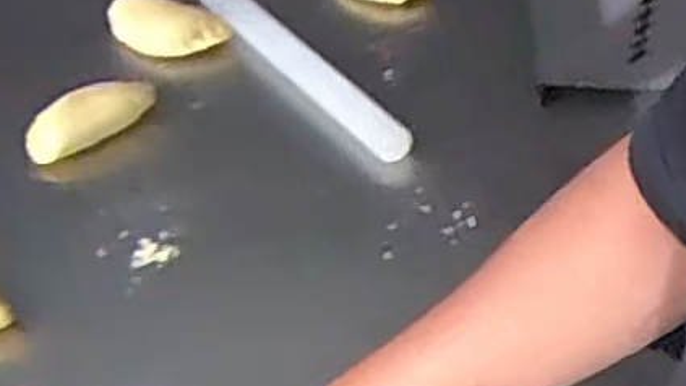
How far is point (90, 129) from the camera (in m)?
0.625
